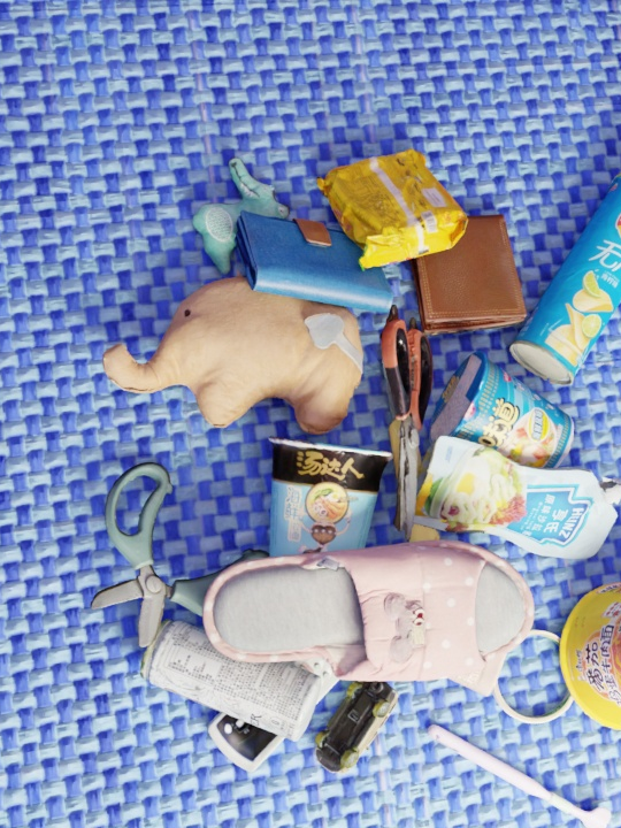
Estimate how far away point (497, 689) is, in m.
0.984
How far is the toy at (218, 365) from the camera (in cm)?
94.3
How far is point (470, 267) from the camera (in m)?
0.997
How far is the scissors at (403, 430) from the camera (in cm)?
93.6
